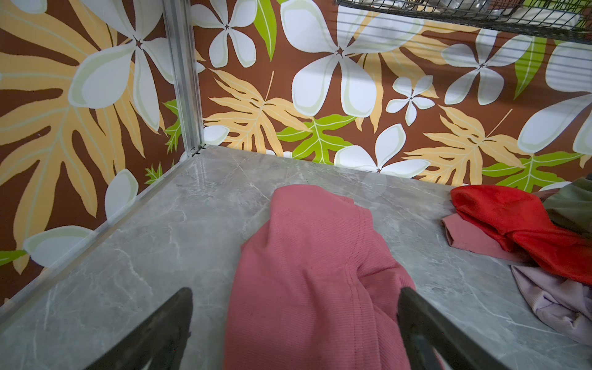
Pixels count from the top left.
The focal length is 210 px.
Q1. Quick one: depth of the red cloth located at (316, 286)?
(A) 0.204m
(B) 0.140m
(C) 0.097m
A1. A

